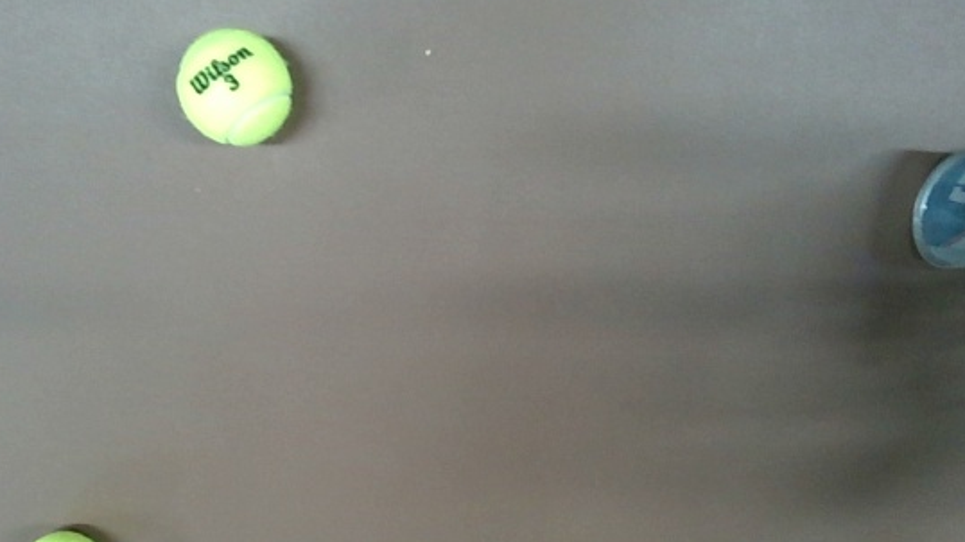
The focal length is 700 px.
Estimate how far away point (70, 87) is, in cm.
45.8
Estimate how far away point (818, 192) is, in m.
0.48
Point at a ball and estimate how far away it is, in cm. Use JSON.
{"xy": [232, 83], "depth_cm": 39.7}
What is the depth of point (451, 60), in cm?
44.8
